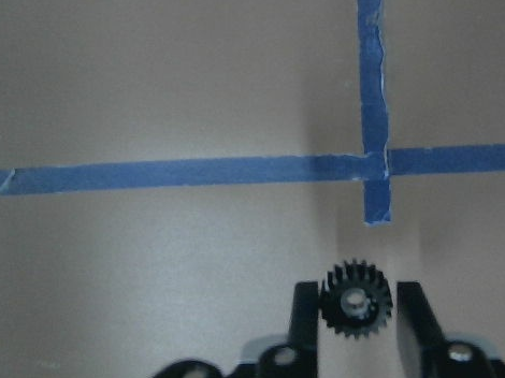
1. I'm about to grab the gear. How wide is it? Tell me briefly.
Something like 2.1cm.
